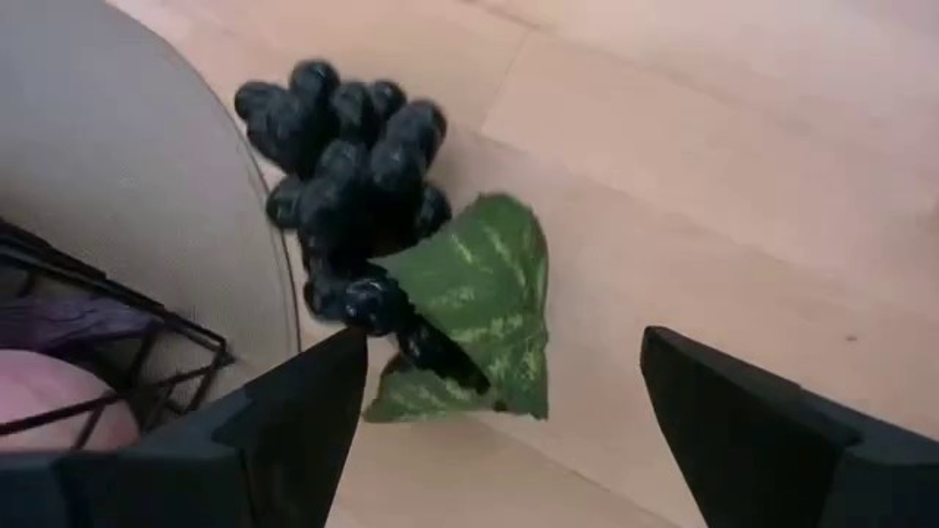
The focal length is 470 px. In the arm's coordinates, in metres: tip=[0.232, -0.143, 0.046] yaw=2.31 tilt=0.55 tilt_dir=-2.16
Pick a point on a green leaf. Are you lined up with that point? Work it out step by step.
Green leaf: pixel (477, 299)
Spot straight below the gripper: (517, 344)
Error right in the picture ≈ -0.010 m
Error up in the picture ≈ 0.010 m
Picture right, in the arm's axes = (cos(yaw), sin(yaw)) = (cos(2.31), sin(2.31)) = (-0.674, 0.739)
Picture up, in the arm's axes = (-sin(yaw), cos(yaw)) = (-0.739, -0.674)
Move = error right × picture right + error up × picture up = -0.010 × (-0.674, 0.739) + 0.010 × (-0.739, -0.674) = (-0.001, -0.014) m
New position = tip + move = (0.232, -0.143) + (-0.001, -0.014) = (0.231, -0.157) m
Length of the move = √((-0.001)² + (-0.014)²) = 0.014 m
Lined up (within 0.02 m)? 0.014 < 0.02, so yes
